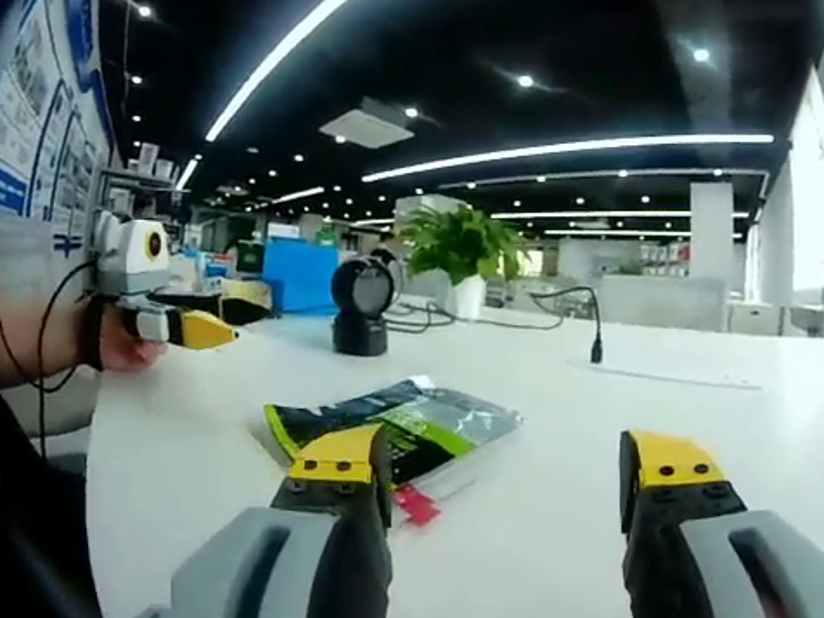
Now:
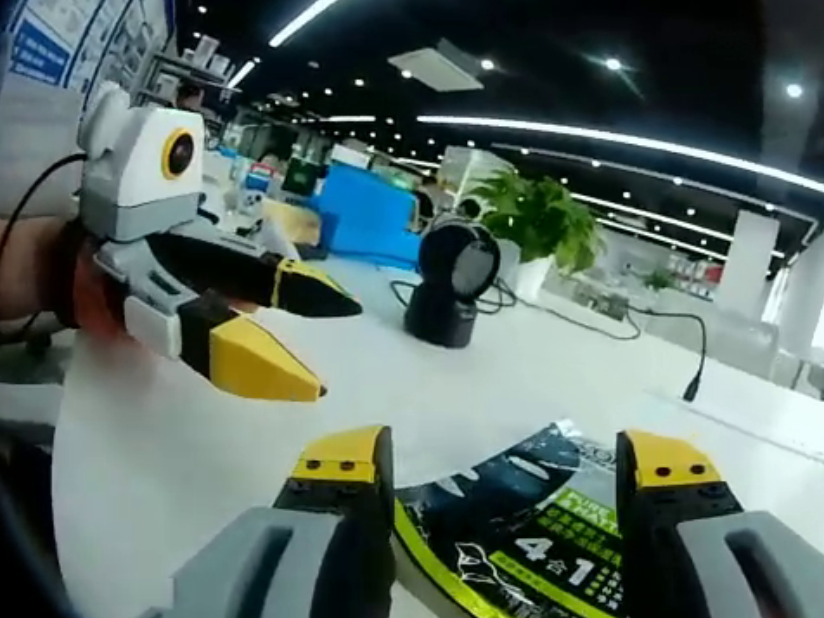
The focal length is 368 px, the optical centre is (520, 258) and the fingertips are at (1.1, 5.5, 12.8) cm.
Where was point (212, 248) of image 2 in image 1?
[182, 302]
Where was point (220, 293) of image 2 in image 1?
[189, 308]
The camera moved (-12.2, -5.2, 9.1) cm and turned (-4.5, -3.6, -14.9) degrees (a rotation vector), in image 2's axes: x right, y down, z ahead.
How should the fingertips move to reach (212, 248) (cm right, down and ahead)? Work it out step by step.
Match in image 1: (182, 302)
Lens distortion: too large to triangulate
Estimated depth ≈ 15.3 cm
Right of the camera ≈ -17.4 cm
Down from the camera ≈ -0.6 cm
Offset = (right, down, depth) - fingertips = (-17.4, -0.6, 15.3) - (1.1, 5.5, 12.8) = (-18.5, -6.1, 2.5) cm
Between the fingers? no
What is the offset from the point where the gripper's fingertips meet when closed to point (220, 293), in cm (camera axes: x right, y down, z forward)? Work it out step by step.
Match in image 1: (189, 308)
Lens distortion: too large to triangulate
Estimated depth ≈ 15.9 cm
Right of the camera ≈ -17.3 cm
Down from the camera ≈ 2.0 cm
Offset = (right, down, depth) - fingertips = (-17.3, 2.0, 15.9) - (1.1, 5.5, 12.8) = (-18.4, -3.5, 3.1) cm
Between the fingers? no
